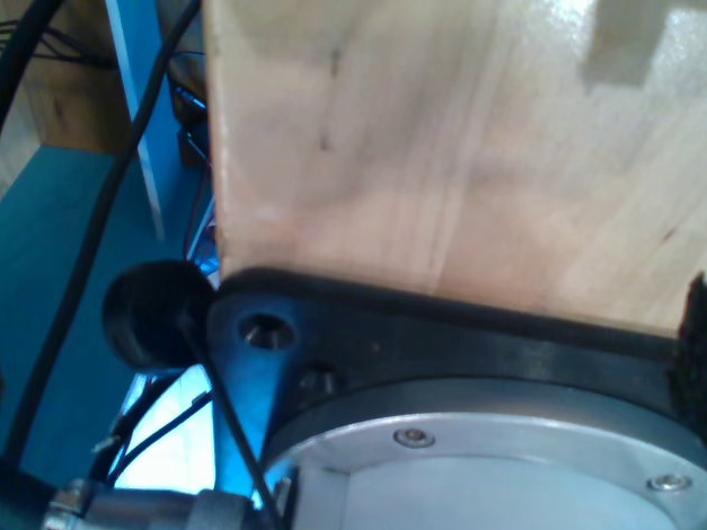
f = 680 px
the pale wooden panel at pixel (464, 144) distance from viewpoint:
0.10 m
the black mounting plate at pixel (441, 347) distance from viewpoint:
0.13 m
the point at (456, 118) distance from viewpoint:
0.10 m
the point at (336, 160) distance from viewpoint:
0.11 m
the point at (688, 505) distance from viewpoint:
0.15 m
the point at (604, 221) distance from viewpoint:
0.11 m
